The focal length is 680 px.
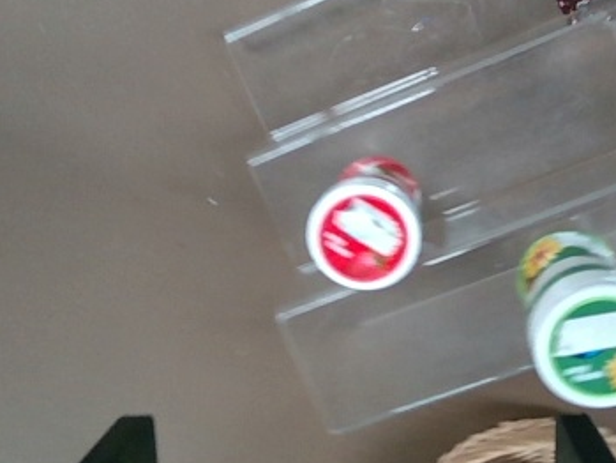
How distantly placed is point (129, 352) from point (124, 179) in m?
0.14

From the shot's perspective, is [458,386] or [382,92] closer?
[382,92]

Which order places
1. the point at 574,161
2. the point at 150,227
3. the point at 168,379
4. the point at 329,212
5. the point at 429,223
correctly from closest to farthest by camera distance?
the point at 329,212
the point at 574,161
the point at 429,223
the point at 150,227
the point at 168,379

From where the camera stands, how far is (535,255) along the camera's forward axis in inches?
12.91

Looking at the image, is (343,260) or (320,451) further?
(320,451)

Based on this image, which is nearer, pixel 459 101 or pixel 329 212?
pixel 329 212

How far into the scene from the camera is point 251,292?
543 millimetres

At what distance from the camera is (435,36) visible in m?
0.46

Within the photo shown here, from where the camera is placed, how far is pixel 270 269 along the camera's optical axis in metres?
0.53

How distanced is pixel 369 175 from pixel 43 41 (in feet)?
0.97

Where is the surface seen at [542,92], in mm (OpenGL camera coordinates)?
(164, 97, -455)

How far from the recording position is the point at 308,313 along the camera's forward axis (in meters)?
0.54

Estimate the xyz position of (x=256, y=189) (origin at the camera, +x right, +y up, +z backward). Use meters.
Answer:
(-0.037, 0.032, -0.518)

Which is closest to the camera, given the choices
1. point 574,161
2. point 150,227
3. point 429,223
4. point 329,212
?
point 329,212

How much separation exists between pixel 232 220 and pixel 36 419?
250 millimetres

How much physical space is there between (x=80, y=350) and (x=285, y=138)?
247mm

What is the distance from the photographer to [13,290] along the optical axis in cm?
58.1

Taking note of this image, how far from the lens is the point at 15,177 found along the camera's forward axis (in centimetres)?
55.2

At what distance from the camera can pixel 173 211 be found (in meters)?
0.54

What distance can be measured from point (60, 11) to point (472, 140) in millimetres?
311

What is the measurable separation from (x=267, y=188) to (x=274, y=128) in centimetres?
4.6

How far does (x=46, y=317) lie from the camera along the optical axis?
58.2 cm

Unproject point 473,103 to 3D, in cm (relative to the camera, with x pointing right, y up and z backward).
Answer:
(11.7, 9.1, -46.7)
